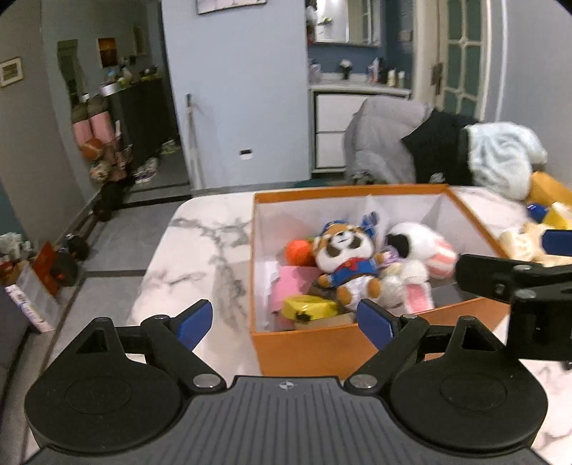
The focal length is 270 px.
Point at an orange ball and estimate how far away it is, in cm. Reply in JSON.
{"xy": [299, 250], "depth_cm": 37.5}
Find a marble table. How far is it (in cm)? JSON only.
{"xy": [200, 243], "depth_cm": 45.7}
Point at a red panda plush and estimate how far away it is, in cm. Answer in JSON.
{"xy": [343, 250], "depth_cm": 29.8}
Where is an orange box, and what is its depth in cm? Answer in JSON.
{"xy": [311, 345], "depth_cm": 19.9}
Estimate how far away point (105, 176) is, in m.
2.069
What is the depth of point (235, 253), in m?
0.434
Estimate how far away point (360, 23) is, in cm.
169.5
